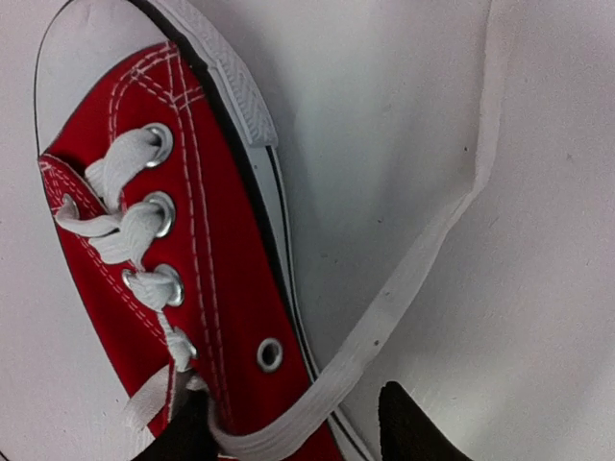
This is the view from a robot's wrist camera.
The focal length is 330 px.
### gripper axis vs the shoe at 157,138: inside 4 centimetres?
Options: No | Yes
No

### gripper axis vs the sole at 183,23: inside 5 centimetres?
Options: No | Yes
No

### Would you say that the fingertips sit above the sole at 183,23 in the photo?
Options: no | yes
no

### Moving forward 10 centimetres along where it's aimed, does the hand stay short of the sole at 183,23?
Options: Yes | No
No

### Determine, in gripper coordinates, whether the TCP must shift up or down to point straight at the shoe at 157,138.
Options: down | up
up

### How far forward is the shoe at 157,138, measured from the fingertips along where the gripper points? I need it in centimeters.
1.8 centimetres

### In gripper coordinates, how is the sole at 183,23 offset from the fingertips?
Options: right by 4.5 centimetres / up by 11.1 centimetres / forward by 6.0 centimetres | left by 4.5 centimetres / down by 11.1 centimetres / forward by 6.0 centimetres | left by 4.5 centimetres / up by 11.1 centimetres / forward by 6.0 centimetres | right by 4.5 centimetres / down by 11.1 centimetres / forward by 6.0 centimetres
left by 4.5 centimetres / up by 11.1 centimetres / forward by 6.0 centimetres

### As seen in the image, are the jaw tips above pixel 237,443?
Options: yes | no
yes

